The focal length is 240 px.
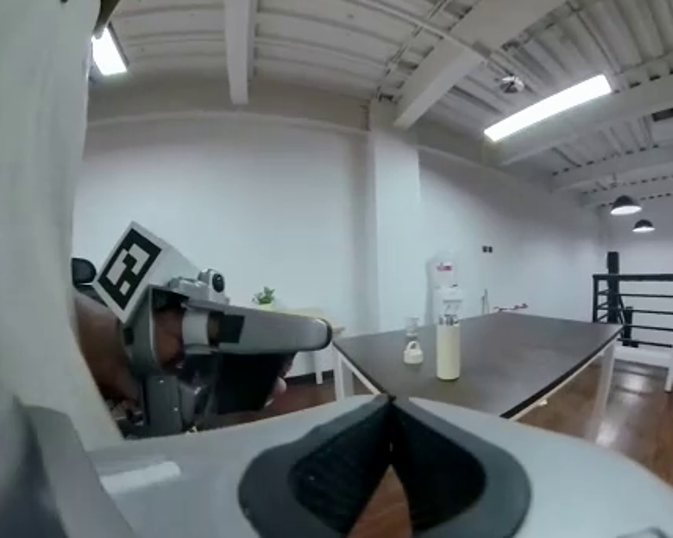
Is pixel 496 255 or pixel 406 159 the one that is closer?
pixel 406 159

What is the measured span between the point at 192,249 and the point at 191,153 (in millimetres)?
842

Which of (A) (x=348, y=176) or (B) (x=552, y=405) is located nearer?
(B) (x=552, y=405)

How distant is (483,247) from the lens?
2.744 m

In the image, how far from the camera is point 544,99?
1129 mm

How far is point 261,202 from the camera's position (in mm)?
2100

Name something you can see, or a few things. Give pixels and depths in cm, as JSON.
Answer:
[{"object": "bottle", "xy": [447, 350], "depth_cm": 52.4}]

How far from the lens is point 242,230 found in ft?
6.751

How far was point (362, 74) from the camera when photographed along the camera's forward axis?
6.271 ft

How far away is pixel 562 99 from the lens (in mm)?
1045

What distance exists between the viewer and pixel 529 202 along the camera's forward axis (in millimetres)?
3030

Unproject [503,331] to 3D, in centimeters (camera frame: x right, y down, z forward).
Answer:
(76.3, 28.7, 89.5)

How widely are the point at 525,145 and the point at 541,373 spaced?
324.3 centimetres

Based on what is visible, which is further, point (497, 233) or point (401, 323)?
point (497, 233)

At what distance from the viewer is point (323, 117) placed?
215.8 cm

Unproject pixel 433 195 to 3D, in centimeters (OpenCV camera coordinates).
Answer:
(110.7, -88.1, 257.6)

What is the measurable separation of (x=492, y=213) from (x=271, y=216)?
2.831 meters

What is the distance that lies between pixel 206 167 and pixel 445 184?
254.7 cm
